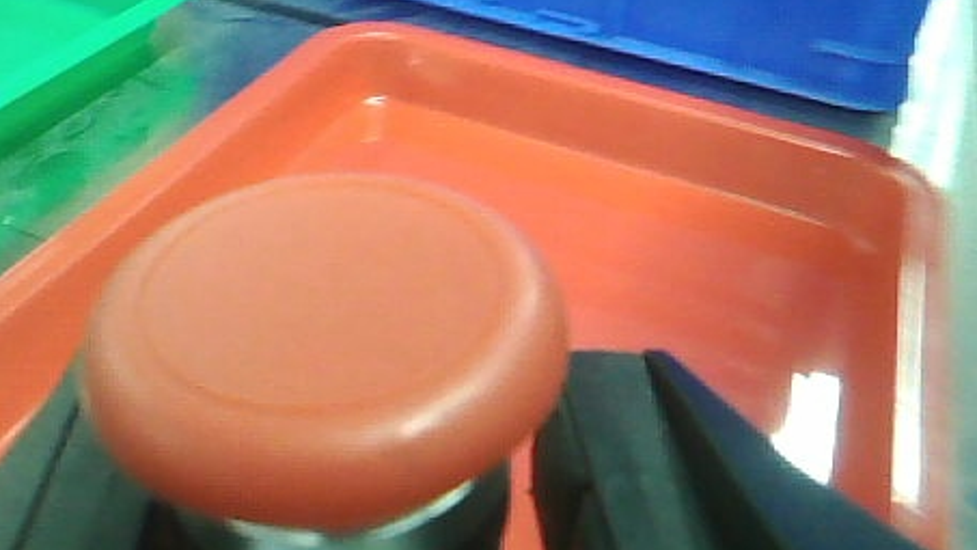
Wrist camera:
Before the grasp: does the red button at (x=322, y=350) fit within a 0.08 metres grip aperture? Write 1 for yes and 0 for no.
1

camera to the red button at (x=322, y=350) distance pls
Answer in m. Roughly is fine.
0.08 metres

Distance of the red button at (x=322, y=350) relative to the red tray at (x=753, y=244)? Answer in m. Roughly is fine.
0.36 metres

